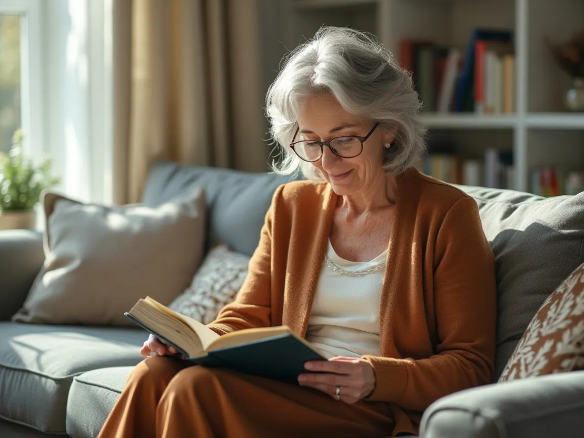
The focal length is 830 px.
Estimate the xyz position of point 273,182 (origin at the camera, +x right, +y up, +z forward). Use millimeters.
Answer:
(-57, 108, 2504)

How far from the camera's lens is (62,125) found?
134 inches

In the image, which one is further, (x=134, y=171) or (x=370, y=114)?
(x=134, y=171)

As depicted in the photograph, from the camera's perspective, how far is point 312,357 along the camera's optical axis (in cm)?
140

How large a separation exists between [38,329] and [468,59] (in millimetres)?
1871

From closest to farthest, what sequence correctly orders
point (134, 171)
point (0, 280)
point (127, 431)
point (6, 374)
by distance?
point (127, 431), point (6, 374), point (0, 280), point (134, 171)

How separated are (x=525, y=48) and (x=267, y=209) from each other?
1.14 m

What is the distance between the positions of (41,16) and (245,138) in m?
0.98

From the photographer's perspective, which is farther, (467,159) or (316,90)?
(467,159)

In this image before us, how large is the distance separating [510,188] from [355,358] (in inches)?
69.2

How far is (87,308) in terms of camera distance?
97.4 inches

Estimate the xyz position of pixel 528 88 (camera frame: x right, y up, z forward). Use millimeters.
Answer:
(829, 459, 2921)

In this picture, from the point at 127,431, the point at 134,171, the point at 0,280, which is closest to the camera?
the point at 127,431

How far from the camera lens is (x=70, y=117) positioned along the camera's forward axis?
333 cm

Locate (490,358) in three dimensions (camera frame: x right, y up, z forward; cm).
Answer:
(38, -27, 159)

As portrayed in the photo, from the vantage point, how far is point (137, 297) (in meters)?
2.48

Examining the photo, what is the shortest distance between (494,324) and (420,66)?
190 cm

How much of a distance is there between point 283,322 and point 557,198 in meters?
0.64

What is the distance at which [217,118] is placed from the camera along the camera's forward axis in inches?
128

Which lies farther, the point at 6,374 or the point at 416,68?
the point at 416,68

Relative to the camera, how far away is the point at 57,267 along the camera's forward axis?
255 cm

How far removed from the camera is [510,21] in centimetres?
334

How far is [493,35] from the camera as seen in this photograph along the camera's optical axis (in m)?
3.19
